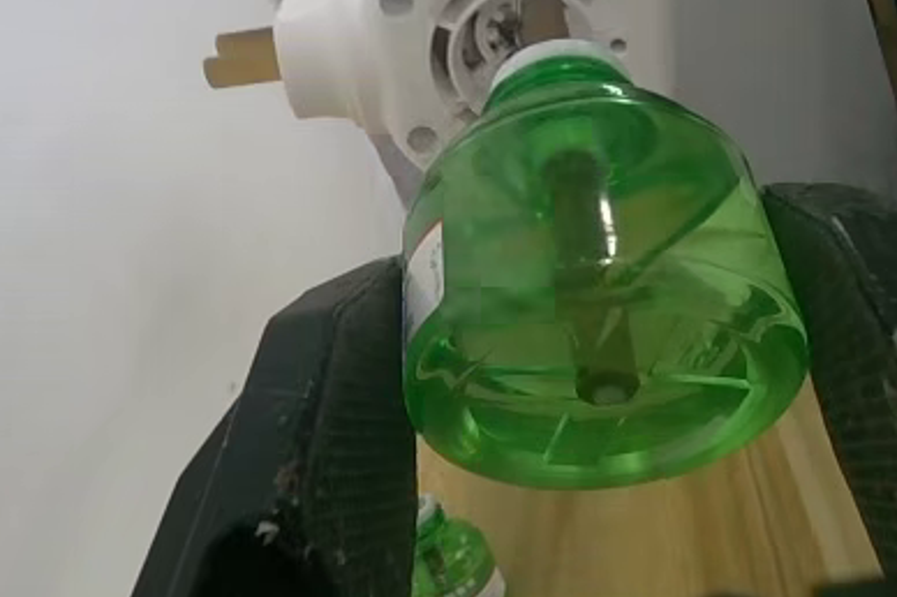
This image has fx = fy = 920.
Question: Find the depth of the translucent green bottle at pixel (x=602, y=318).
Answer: It's about 9.0 centimeters away.

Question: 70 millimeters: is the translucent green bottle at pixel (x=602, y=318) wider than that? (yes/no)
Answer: no

